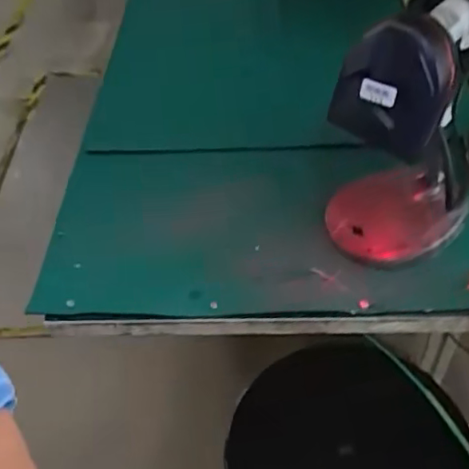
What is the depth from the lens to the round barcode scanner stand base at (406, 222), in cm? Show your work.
Opposite edges: (332, 242), (468, 199)
Actual size across the line of sight ≈ 13.3 cm
Size in pixels = √((468 − 332)² + (242 − 199)²) = 143 px
Focal length ≈ 590 px
Depth = focal length × actual size / size in pixels = 590 × 13.3 / 143 = 54.9 cm
